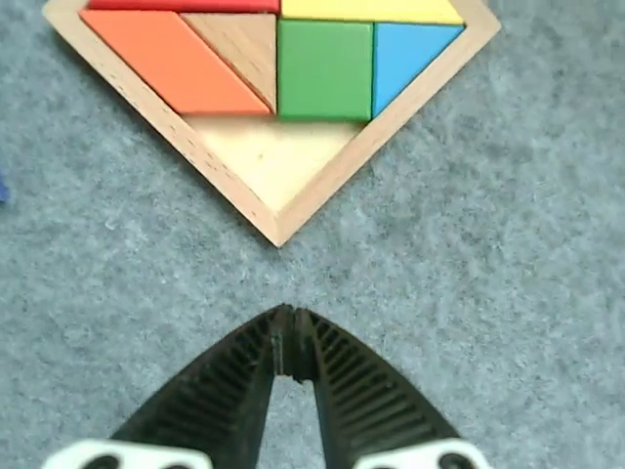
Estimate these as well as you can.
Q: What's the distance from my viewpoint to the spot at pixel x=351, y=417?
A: about 8.5cm
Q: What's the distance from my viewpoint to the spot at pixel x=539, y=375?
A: about 19.7cm
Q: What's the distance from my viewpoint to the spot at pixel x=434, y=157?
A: about 18.0cm
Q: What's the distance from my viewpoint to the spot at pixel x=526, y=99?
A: about 17.9cm
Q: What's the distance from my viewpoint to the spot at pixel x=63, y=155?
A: about 17.3cm
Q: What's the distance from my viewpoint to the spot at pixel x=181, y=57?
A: about 16.1cm
